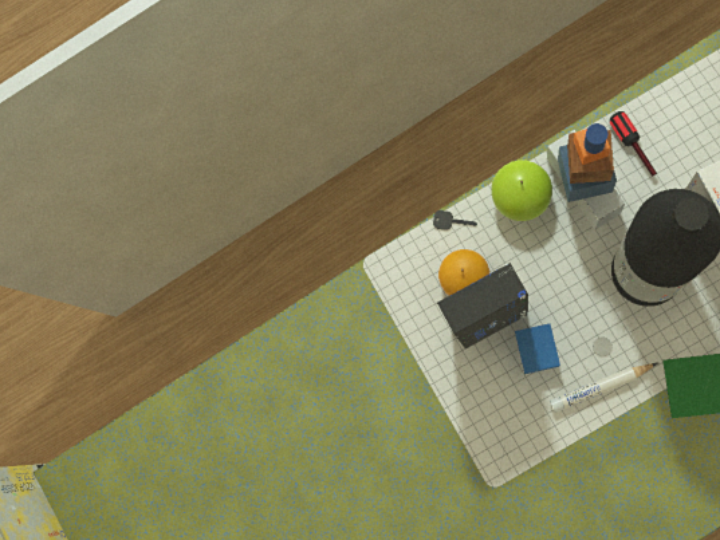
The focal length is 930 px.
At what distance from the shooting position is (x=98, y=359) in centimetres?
192.1

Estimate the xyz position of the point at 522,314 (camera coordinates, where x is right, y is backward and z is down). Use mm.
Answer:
(193, -1098, 53)

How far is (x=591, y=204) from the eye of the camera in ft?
3.585

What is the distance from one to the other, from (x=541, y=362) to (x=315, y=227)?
34.23 inches

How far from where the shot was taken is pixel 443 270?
1117mm

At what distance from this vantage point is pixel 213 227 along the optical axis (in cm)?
178.7

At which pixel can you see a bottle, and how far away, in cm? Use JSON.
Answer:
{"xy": [667, 247], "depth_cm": 86.3}

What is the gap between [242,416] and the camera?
3.872 ft

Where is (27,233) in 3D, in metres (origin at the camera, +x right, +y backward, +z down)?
(-0.490, -1.412, -0.054)

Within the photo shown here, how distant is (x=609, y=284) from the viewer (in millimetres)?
1127

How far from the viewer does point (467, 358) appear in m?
1.142

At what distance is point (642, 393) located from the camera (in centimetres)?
109.8
